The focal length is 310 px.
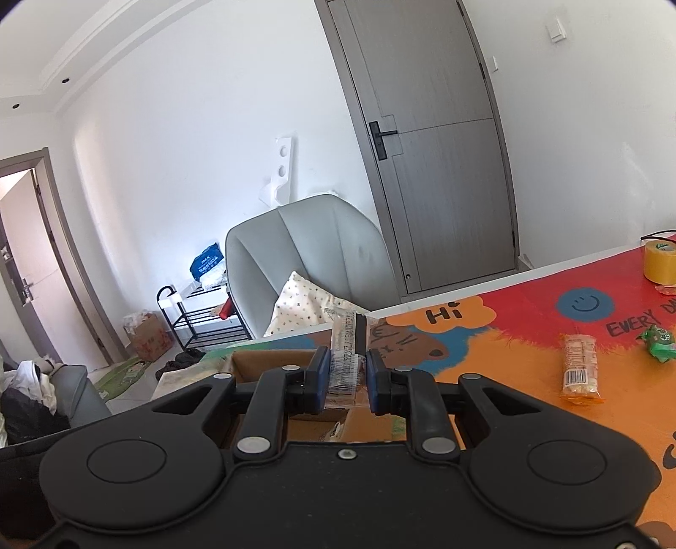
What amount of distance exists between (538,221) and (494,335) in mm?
1404

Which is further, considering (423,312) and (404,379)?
(423,312)

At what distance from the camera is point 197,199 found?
1.826 m

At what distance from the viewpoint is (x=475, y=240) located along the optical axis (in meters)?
1.829

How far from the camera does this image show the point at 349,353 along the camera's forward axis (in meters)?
0.134

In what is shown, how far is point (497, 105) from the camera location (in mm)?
1471

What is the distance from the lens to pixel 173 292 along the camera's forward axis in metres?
2.060

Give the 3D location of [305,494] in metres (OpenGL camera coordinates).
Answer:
(-0.007, -0.036, -0.044)

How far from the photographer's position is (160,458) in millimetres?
46

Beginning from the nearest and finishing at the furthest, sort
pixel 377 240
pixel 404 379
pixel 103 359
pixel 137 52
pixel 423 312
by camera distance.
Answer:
pixel 404 379, pixel 423 312, pixel 377 240, pixel 137 52, pixel 103 359

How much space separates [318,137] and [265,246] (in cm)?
106.9

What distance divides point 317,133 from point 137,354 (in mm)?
2259

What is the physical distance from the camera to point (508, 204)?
1721 millimetres

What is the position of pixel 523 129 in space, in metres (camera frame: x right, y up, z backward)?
(0.890, 0.755, -1.285)

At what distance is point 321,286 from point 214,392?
2.746ft

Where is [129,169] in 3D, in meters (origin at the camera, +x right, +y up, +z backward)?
(-1.539, 0.772, -1.754)

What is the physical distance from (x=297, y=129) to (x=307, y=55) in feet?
1.505

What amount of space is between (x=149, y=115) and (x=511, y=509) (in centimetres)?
235.6

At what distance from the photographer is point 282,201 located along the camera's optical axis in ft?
5.538

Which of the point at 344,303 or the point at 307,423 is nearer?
the point at 307,423

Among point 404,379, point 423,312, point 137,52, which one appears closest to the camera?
point 404,379

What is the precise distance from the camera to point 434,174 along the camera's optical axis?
1.689 meters

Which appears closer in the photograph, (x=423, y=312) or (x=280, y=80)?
(x=423, y=312)
